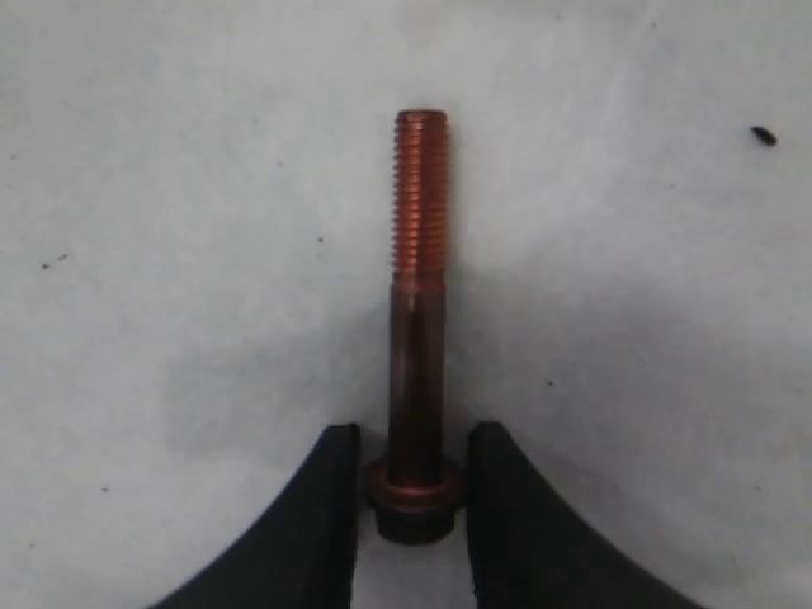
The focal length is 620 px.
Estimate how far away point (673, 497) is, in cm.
12.4
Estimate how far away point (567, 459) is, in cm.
12.2
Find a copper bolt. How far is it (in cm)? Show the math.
Location: (419, 292)
Endpoints: (412, 545), (439, 111)
Size in the image = √((439 − 412)² + (545 − 111)²) = 435 px
True size ≈ 7.1 cm
Depth = focal length × true size / size in the image = 620 × 7.1 / 435 = 10.1 cm
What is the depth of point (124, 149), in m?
0.107
